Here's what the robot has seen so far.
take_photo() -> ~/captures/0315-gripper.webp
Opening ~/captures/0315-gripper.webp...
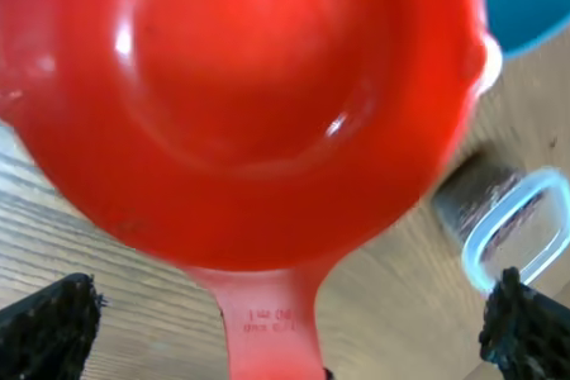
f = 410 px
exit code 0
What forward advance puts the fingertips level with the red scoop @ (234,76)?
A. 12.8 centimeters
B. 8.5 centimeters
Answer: A
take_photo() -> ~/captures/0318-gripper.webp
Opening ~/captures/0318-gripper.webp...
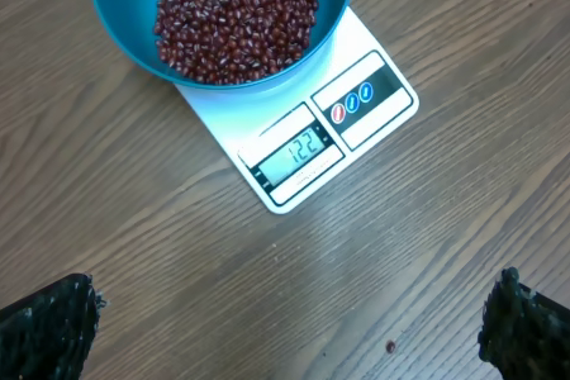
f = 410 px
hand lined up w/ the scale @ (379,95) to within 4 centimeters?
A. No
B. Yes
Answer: A
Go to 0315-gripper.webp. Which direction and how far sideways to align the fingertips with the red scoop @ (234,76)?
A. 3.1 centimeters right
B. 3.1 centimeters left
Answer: B
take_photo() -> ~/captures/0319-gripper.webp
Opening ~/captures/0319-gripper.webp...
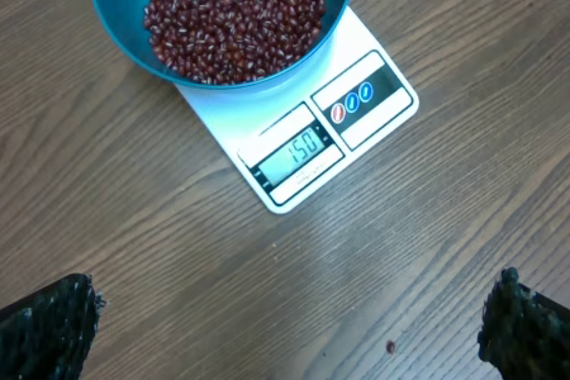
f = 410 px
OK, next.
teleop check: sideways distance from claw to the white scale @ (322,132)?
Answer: 1.9 centimeters right
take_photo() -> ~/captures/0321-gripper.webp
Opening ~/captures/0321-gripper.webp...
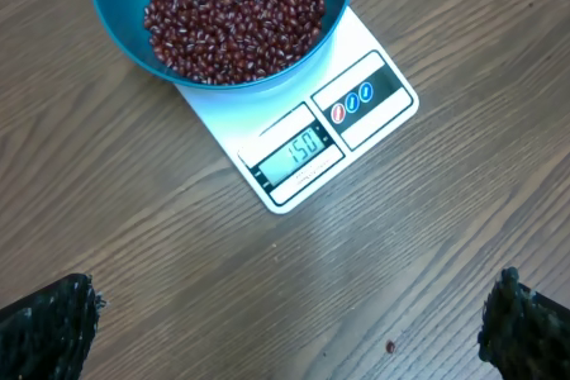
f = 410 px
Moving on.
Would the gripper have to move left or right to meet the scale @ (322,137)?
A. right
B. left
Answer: A
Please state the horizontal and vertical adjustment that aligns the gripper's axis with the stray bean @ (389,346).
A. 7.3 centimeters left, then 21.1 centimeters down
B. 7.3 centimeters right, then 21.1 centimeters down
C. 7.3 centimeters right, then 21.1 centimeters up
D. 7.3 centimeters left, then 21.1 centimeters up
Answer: B
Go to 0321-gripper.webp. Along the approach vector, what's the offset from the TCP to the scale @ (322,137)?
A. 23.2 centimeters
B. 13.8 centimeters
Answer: A
